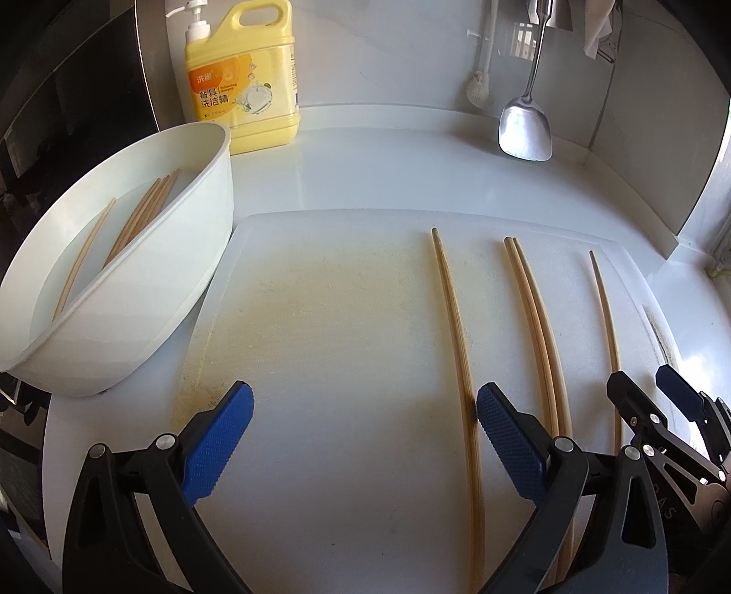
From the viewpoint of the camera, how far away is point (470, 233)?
19.4 centimetres

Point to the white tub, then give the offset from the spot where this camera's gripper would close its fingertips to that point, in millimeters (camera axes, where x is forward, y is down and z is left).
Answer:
(182, 256), offset (-6, -61, 97)

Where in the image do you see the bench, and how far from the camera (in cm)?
[388,160], 28.4 cm

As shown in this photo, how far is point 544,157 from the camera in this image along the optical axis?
313mm

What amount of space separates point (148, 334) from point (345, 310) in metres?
0.12

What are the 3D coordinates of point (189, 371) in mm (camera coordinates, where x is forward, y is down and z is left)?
(126, 36, 95)

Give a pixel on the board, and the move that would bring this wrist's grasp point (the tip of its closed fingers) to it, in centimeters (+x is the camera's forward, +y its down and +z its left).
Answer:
(330,320), offset (1.7, -2.7, 1.9)

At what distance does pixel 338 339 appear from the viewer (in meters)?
0.14

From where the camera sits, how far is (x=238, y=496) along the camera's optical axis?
0.304 feet

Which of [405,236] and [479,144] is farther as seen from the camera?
[479,144]

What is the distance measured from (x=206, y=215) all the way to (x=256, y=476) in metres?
0.14

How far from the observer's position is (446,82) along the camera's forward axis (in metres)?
0.31

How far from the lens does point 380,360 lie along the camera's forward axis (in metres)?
0.13

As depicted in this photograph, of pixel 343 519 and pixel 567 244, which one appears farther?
pixel 567 244

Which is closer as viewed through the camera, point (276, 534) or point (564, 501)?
point (564, 501)

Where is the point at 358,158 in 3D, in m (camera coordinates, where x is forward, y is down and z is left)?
(0.285, -0.166, 0.008)

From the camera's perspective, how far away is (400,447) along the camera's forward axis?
0.11 m

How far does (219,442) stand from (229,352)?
0.221 feet

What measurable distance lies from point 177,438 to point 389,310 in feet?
0.39

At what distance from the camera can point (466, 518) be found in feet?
0.29
